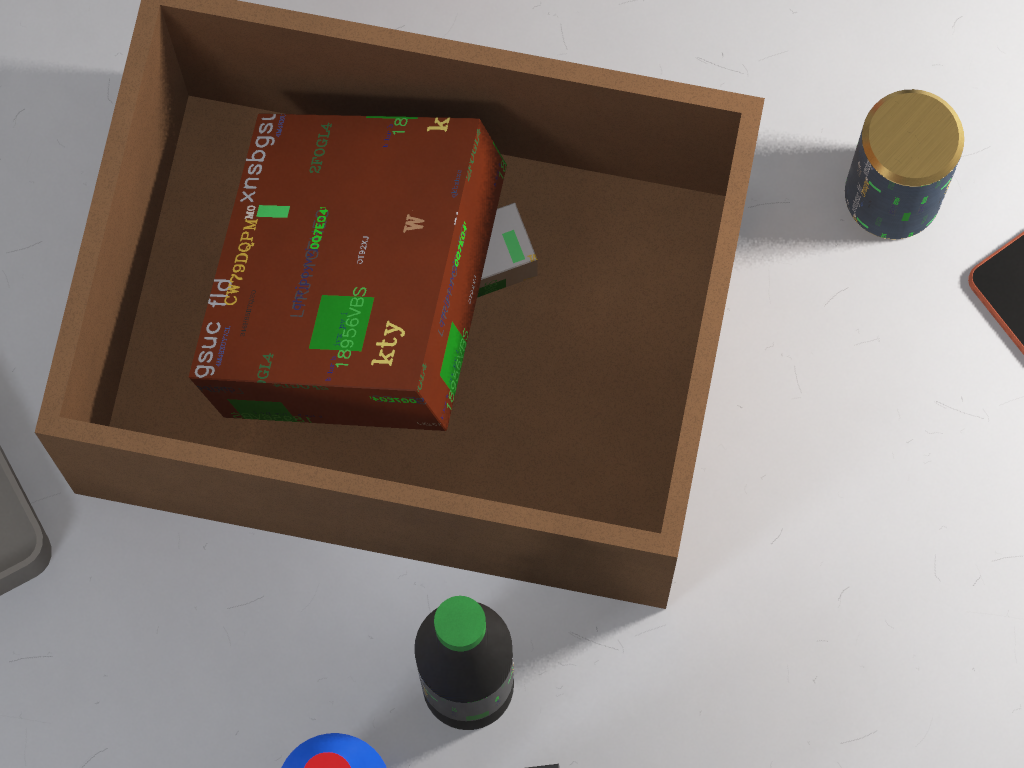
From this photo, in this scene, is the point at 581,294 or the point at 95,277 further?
the point at 581,294

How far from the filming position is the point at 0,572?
2033mm

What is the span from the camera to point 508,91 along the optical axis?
6.501ft

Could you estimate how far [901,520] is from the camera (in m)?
2.04

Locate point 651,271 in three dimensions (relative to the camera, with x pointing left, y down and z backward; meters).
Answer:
(-0.094, -0.076, -2.083)

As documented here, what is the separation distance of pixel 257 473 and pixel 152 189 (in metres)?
0.27

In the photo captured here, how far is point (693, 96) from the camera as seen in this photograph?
193.7cm

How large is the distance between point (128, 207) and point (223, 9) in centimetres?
14.2

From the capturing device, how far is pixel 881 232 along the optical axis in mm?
2076

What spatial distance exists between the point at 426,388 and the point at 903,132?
351 millimetres

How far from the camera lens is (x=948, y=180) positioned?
6.562 feet

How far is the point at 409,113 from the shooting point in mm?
2061

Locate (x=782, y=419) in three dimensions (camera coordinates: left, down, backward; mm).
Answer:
(-181, 24, -2059)

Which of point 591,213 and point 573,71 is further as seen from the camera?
point 591,213

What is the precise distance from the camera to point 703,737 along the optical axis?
2.00m

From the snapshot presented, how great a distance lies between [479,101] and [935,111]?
0.969ft

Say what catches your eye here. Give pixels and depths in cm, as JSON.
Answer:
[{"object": "can", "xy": [903, 163], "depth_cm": 197.6}, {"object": "bottle", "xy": [465, 663], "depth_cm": 184.0}]

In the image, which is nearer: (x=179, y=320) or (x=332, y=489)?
(x=332, y=489)
